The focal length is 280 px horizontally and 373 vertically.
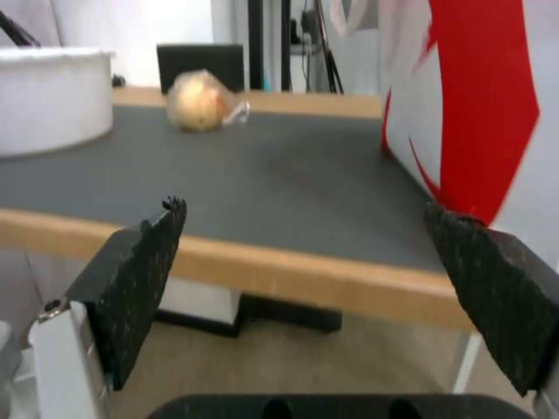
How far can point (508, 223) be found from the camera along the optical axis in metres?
0.161

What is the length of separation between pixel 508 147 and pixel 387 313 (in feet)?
0.375

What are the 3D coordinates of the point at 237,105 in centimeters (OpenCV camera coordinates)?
(-8.0, -14.4, 52.3)

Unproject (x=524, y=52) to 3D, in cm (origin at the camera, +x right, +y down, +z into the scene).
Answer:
(12.2, -5.9, 14.0)

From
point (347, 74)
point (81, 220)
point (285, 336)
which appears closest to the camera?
point (81, 220)

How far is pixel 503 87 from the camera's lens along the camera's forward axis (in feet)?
0.492

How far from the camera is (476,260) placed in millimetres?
92

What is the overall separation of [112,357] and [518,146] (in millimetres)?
195

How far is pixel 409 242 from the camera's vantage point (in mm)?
238

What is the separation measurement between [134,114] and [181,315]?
31.53 inches

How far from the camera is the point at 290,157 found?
15.24 inches

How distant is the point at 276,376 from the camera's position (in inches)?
40.86

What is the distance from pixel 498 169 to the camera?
0.161 m

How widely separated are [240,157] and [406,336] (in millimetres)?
1078

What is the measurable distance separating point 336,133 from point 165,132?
11.55 inches

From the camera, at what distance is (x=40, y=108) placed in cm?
35.2

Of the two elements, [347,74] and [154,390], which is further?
[347,74]

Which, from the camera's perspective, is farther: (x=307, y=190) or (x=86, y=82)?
(x=86, y=82)

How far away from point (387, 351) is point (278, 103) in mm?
867

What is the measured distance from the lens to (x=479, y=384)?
101.3 cm

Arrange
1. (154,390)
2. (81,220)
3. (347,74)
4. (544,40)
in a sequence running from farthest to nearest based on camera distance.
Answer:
(347,74) → (154,390) → (81,220) → (544,40)

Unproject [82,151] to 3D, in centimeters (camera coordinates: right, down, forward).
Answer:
(-29.7, -6.5, 42.0)

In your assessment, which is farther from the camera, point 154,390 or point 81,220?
point 154,390
